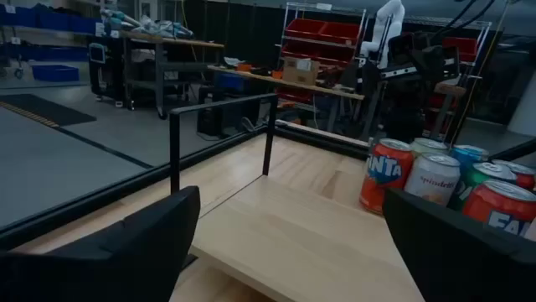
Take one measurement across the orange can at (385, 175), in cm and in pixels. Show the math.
Actual size ≈ 5.9 cm
Opposite edges: (368, 170), (404, 182)
Apparent size = √((404 - 368)² + (182 - 170)²) = 38 px
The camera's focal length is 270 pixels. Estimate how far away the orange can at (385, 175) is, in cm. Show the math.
Distance = focal length × actual size / apparent size = 270 × 5.9 / 38 = 41.9 cm
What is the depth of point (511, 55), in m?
3.613
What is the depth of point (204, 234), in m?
0.290
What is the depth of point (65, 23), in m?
4.155
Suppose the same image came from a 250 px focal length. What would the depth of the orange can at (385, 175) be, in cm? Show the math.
Distance = focal length × actual size / apparent size = 250 × 5.9 / 38 = 38.8 cm
